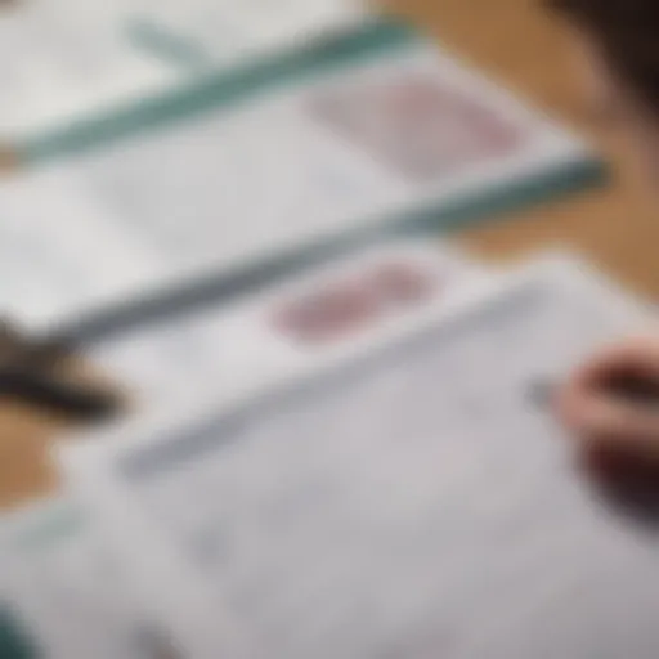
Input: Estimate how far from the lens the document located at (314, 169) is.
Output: 83.5 centimeters or so.
